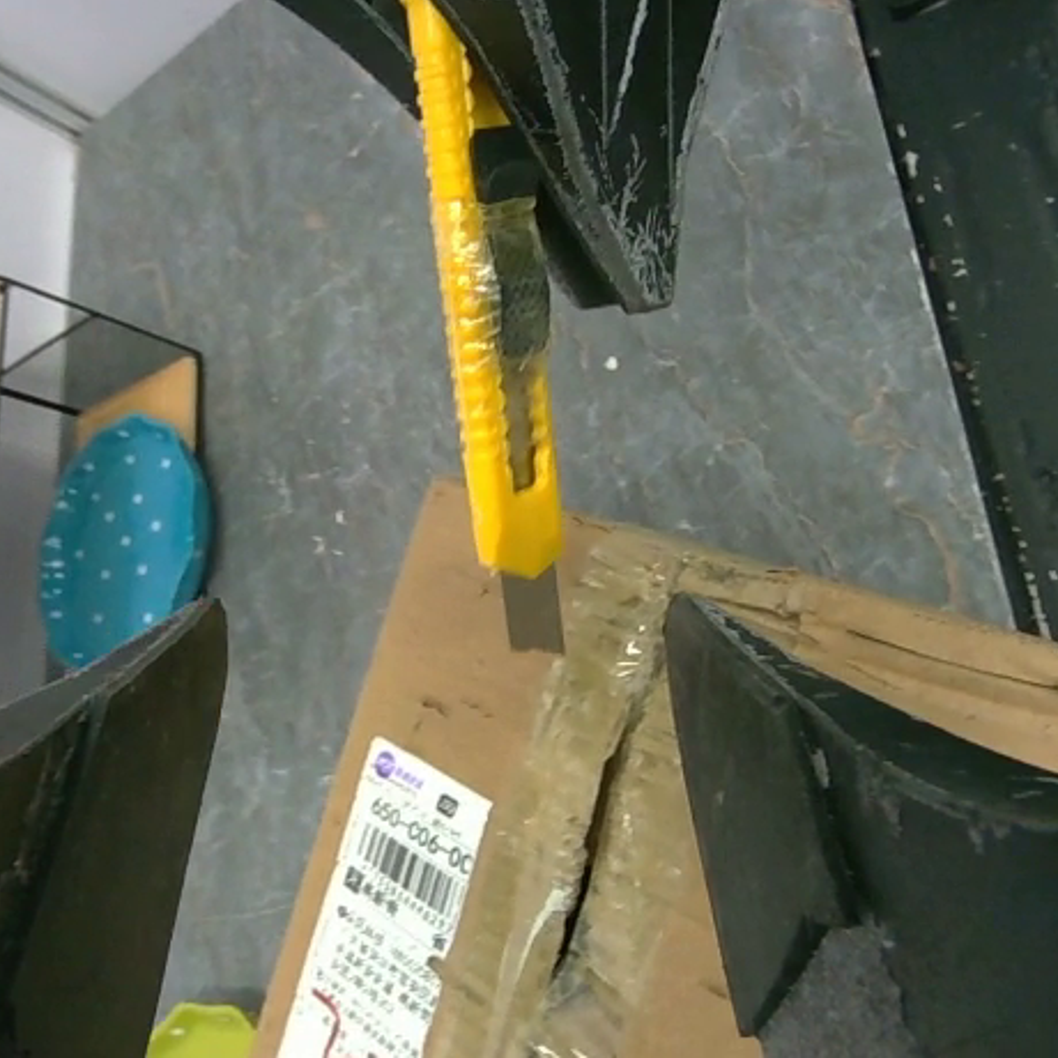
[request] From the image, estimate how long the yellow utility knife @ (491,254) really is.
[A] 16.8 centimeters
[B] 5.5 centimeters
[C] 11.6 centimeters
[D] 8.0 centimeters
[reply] C
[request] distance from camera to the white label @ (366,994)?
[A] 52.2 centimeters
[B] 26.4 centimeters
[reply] B
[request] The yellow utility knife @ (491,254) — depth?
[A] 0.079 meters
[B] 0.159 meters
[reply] B
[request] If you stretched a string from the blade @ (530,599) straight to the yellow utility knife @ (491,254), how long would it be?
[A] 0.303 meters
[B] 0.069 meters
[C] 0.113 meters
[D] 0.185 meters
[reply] B
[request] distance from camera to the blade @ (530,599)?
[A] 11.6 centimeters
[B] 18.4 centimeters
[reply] B
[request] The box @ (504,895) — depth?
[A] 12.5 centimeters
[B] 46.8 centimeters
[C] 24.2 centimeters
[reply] C
